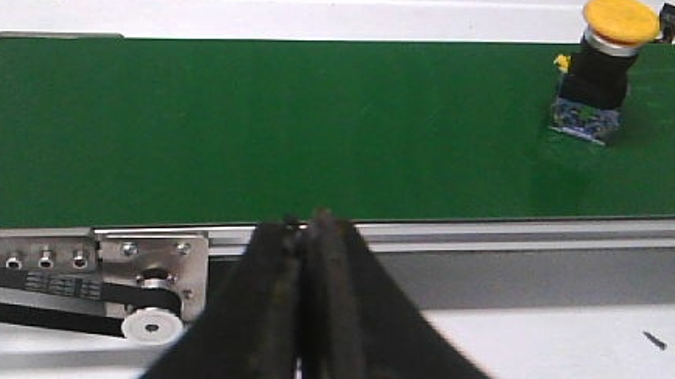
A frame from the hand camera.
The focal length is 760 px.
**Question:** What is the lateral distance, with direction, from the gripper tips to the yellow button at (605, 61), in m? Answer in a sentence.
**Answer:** Measured sideways from the fingers, the position of the yellow button at (605, 61) is 0.165 meters to the right.

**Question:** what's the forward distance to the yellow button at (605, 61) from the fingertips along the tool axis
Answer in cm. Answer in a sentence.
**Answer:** The fingertips would draw level with the yellow button at (605, 61) after a forward move of 29.0 centimeters.

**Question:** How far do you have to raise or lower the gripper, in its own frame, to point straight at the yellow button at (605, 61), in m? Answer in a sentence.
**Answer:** For the arm to point straight at the yellow button at (605, 61), its up/down shift in gripper coordinates is 0.053 meters down.

